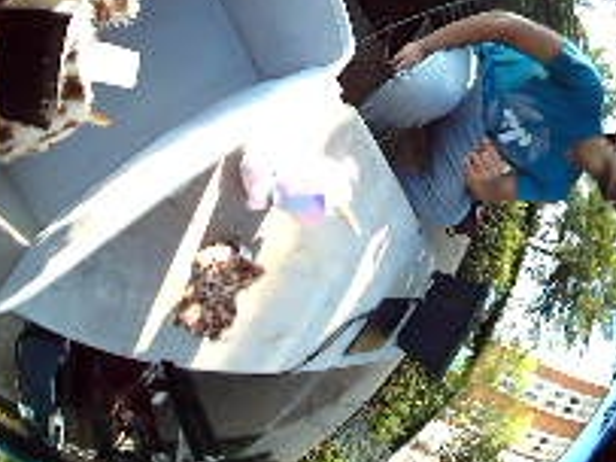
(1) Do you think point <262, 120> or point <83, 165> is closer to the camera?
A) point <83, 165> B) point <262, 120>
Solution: B
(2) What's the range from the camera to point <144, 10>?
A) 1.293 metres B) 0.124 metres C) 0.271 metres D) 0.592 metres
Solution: B
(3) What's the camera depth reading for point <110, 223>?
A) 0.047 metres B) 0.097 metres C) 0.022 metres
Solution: B
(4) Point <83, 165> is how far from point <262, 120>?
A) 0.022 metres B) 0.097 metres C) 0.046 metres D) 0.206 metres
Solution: D
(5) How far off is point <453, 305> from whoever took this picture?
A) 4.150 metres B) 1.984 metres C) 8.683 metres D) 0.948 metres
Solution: D
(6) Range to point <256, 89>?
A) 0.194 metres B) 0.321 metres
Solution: A
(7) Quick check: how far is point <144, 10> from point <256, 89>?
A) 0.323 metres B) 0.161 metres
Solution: B
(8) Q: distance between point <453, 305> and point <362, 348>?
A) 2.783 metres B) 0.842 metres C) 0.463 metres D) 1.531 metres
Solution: C
